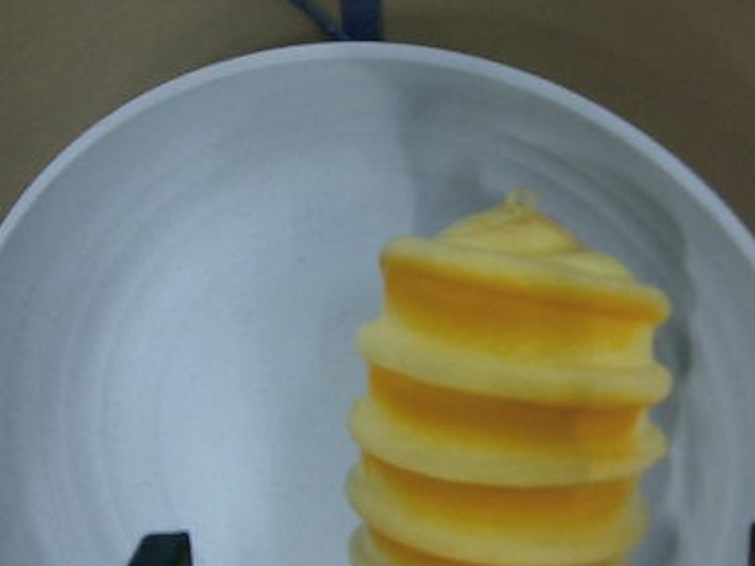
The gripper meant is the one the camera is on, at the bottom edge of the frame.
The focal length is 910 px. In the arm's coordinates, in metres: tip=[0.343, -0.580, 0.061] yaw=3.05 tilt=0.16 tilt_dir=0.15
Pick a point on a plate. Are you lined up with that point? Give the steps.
Plate: at (154, 370)
Going straight down, the gripper lands at: (467, 535)
Error right in the picture ~ -0.081 m
Error up in the picture ~ 0.013 m
Picture right, in the arm's axes = (cos(yaw), sin(yaw)) = (cos(3.05), sin(3.05)) = (-0.996, 0.091)
Picture up, in the arm's axes = (-sin(yaw), cos(yaw)) = (-0.091, -0.996)
Move = error right * picture right + error up * picture up = -0.081 * (-0.996, 0.091) + 0.013 * (-0.091, -0.996) = (0.079, -0.020) m
Target = tip + move = (0.343, -0.580) + (0.079, -0.020) = (0.422, -0.600) m
Distance to move = sqrt(0.079**2 + (-0.020)**2) = 0.081 m
Lined up (within 0.02 m)? 0.081 >= 0.02, so no
